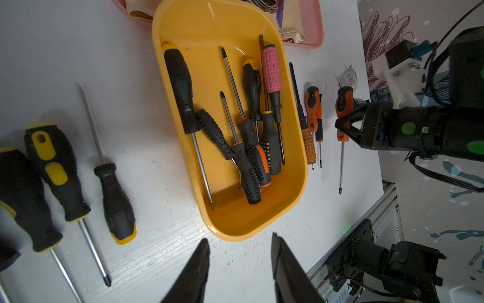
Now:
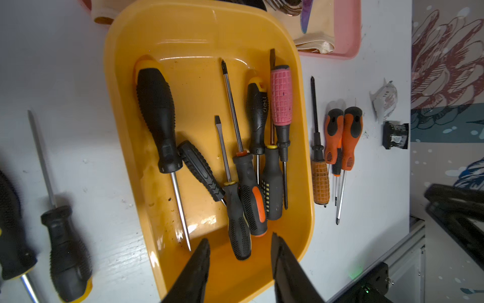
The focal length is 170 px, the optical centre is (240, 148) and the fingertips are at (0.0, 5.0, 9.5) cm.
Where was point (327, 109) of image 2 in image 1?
[305, 87]
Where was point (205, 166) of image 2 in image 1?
[218, 129]
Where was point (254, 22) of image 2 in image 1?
[247, 13]
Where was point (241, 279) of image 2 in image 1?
[254, 217]
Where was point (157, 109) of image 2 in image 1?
[179, 80]
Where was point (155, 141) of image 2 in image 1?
[178, 108]
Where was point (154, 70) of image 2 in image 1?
[175, 50]
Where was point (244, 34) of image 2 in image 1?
[239, 23]
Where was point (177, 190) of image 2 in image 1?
[197, 150]
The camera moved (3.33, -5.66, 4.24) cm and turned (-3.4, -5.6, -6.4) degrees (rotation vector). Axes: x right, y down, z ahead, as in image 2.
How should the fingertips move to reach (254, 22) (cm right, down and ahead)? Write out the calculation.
Same point in image 1: (247, 13)
Lens distortion: small
Corrected for the turn = (247, 13) rotated by (3.4, 5.6, 6.4) degrees = (281, -4)
Shift in x = 281 − 254 = 27 px
Pixels from centre = 281 − 240 = 41 px
Depth = (focal length × move right − pixels from centre × move ahead) / shift = (170 × 3.33 − 41 × 4.24) / 27 = (566.1 − 173.84) / 27 = 392.26 / 27 = 14.5 cm
Right of the camera ≈ 1.2 cm
Down from the camera ≈ -10.1 cm
Offset = (right, down, depth) − fingertips = (1.2, -10.1, 14.5) − (0.0, 5.0, 9.5) = (1.2, -15.1, 5.0) cm
Is that point where the fingertips would close? no
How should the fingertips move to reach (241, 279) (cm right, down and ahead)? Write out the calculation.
Same point in image 1: (254, 217)
Lens distortion: small
Corrected for the turn = (254, 217) rotated by (3.4, 5.6, 6.4) degrees = (263, 208)
Shift in y = 208 − 279 = -71 px
Pixels from centre = 208 − 148 = 60 px
Depth = (focal length × move down − pixels from centre × move ahead) / shift = (170 × (-5.66) − 60 × 4.24) / (-71) = (-962.2 − 254.4) / (-71) = -1216.6 / (-71) = 17.1 cm
Right of the camera ≈ 0.1 cm
Down from the camera ≈ 12.3 cm
Offset = (right, down, depth) − fingertips = (0.1, 12.3, 17.1) − (0.0, 5.0, 9.5) = (0.1, 7.3, 7.6) cm
Is that point where the fingertips would close? no
